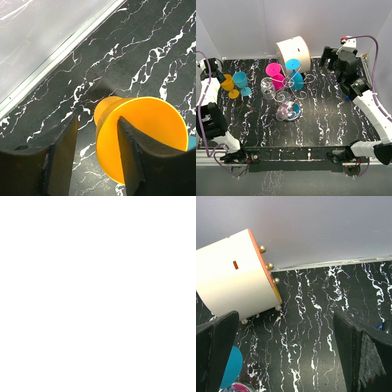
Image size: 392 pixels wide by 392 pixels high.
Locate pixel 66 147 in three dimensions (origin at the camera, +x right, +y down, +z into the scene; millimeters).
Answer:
(-21, 34, 108)

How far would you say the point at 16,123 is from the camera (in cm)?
29.6

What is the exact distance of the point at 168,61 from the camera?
309 millimetres

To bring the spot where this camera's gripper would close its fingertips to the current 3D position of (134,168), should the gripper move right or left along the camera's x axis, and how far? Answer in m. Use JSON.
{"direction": "right", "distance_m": 0.020}

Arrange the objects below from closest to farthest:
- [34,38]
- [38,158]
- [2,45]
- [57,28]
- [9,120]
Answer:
1. [38,158]
2. [2,45]
3. [34,38]
4. [57,28]
5. [9,120]

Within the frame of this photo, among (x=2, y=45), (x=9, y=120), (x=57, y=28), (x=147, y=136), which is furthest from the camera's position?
(x=9, y=120)

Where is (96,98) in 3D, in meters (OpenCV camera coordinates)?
(-0.002, 0.000, 0.303)

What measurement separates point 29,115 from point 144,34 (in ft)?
0.865

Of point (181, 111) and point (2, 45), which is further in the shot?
point (181, 111)

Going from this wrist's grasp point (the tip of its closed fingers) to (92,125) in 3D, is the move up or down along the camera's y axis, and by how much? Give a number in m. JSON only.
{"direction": "down", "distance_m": 0.032}

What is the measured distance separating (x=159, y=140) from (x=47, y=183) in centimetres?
12.2

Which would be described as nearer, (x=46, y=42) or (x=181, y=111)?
(x=46, y=42)

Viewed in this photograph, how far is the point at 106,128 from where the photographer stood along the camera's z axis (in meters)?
0.142

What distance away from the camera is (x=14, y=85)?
284 mm

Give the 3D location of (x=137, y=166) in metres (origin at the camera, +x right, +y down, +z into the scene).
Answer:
(0.019, 0.033, 0.077)

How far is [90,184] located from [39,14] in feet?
0.975

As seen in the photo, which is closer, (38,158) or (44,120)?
(38,158)

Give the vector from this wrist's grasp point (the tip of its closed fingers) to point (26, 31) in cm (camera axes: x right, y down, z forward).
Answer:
(-8.7, -10.2, 4.6)

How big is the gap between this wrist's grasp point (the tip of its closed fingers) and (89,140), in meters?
0.168

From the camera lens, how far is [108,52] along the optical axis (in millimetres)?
302

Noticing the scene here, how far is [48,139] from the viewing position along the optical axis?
89 millimetres

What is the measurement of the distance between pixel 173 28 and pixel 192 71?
91 mm

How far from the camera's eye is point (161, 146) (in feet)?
0.263

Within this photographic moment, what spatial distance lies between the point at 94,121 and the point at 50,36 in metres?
0.164

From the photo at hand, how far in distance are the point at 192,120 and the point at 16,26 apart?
1.097 ft

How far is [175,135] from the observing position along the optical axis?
148 millimetres

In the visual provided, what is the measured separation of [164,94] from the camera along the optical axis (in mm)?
310
